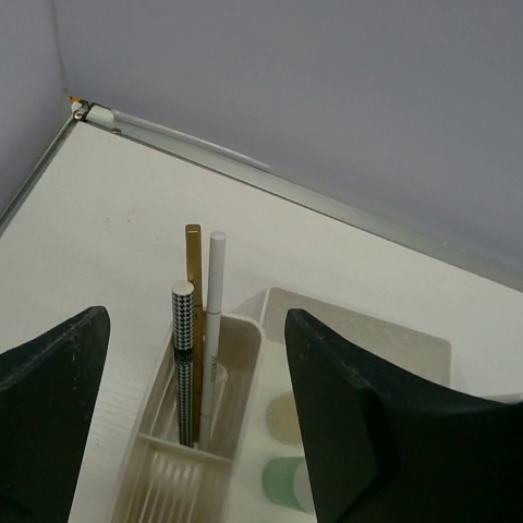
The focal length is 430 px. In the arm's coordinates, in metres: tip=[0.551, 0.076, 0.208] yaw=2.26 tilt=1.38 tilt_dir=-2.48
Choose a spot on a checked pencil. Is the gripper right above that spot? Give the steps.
Checked pencil: pixel (183, 349)
Where the gripper would land: (179, 365)
Gap right in the image ≈ 0.001 m
Gap up in the image ≈ 0.006 m
Image right, in the arm's axes = (cos(yaw), sin(yaw)) = (cos(2.26), sin(2.26)) = (-0.636, 0.772)
Image up, in the arm's axes = (-sin(yaw), cos(yaw)) = (-0.772, -0.636)
Move = gap right × image right + gap up × image up = 0.001 × (-0.636, 0.772) + 0.006 × (-0.772, -0.636) = (-0.005, -0.003) m
Target = tip + move = (0.551, 0.076) + (-0.005, -0.003) = (0.546, 0.073) m
Distance to move = √((-0.005)² + (-0.003)²) = 0.006 m
Lined up (within 0.02 m)? 0.006 < 0.02, so yes
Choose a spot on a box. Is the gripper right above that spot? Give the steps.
Box: pixel (146, 420)
Where the gripper would land: (179, 365)
Gap right in the image ≈ -0.014 m
Gap up in the image ≈ -0.026 m
Image right, in the arm's axes = (cos(yaw), sin(yaw)) = (cos(2.26), sin(2.26)) = (-0.636, 0.772)
Image up, in the arm's axes = (-sin(yaw), cos(yaw)) = (-0.772, -0.636)
Move = gap right × image right + gap up × image up = -0.014 × (-0.636, 0.772) + (-0.026) × (-0.772, -0.636) = (0.029, 0.006) m
Target = tip + move = (0.551, 0.076) + (0.029, 0.006) = (0.580, 0.082) m
Distance to move = √(0.029² + 0.006²) = 0.030 m
Lined up (within 0.02 m)? 0.030 ≥ 0.02, so no
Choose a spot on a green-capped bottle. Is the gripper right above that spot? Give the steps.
Green-capped bottle: pixel (286, 479)
Where the gripper would land: (179, 365)
Gap right in the image ≈ 0.072 m
Gap up in the image ≈ -0.046 m
Image right, in the arm's axes = (cos(yaw), sin(yaw)) = (cos(2.26), sin(2.26)) = (-0.636, 0.772)
Image up, in the arm's axes = (-sin(yaw), cos(yaw)) = (-0.772, -0.636)
Move = gap right × image right + gap up × image up = 0.072 × (-0.636, 0.772) + (-0.046) × (-0.772, -0.636) = (-0.010, 0.085) m
Target = tip + move = (0.551, 0.076) + (-0.010, 0.085) = (0.541, 0.161) m
Distance to move = √((-0.010)² + 0.085²) = 0.086 m
Lined up (within 0.02 m)? 0.086 ≥ 0.02, so no
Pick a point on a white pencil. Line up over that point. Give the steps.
White pencil: pixel (217, 283)
Where the gripper would land: (179, 365)
Gap right in the image ≈ 0.012 m
Gap up in the image ≈ 0.027 m
Image right, in the arm's axes = (cos(yaw), sin(yaw)) = (cos(2.26), sin(2.26)) = (-0.636, 0.772)
Image up, in the arm's axes = (-sin(yaw), cos(yaw)) = (-0.772, -0.636)
Move = gap right × image right + gap up × image up = 0.012 × (-0.636, 0.772) + 0.027 × (-0.772, -0.636) = (-0.028, -0.008) m
Target = tip + move = (0.551, 0.076) + (-0.028, -0.008) = (0.523, 0.068) m
Distance to move = √((-0.028)² + (-0.008)²) = 0.029 m
Lined up before the move (within 0.02 m)? 0.029 ≥ 0.02, so no
